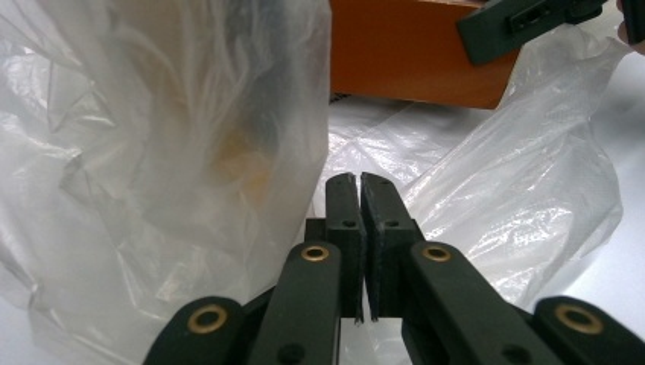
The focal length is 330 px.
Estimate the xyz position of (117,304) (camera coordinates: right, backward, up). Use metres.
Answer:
(-0.068, -0.109, -0.041)

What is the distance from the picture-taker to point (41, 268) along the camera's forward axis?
11.6 cm

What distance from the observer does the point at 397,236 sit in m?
0.074

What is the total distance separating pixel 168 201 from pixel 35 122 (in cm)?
9.0

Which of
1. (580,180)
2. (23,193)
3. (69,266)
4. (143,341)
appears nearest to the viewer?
(143,341)

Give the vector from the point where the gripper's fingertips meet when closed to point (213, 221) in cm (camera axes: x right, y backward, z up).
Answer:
(-5.7, -2.8, -1.0)

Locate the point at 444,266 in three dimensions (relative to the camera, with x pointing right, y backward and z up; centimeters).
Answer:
(2.4, -6.5, -1.7)

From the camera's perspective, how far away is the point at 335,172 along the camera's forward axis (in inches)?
6.45

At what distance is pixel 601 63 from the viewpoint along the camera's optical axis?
19.9cm

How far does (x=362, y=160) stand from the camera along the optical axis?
0.169 m

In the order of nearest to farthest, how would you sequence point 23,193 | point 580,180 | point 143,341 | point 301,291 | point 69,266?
1. point 301,291
2. point 143,341
3. point 69,266
4. point 23,193
5. point 580,180

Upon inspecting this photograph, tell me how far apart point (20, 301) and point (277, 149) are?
110 mm

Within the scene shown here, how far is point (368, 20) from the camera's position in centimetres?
15.3

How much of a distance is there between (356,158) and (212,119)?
3.11 inches

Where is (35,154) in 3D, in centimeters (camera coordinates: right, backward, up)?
(-13.9, -15.9, 1.3)

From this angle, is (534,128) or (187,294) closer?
(187,294)

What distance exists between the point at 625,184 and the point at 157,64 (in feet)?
0.840

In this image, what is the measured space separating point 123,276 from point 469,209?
0.471 ft

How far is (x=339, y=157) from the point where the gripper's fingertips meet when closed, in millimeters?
60

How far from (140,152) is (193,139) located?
2.7cm

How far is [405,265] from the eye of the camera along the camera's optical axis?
0.071 meters

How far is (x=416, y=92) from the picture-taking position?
172 millimetres

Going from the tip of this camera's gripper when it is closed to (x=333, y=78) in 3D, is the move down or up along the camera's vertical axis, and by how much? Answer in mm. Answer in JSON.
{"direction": "up", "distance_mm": 61}

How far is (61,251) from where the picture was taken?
12.5 centimetres

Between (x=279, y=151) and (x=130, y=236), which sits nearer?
(x=130, y=236)

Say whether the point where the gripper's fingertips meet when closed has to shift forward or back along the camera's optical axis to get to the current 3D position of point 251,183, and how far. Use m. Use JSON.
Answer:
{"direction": "forward", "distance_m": 0.043}
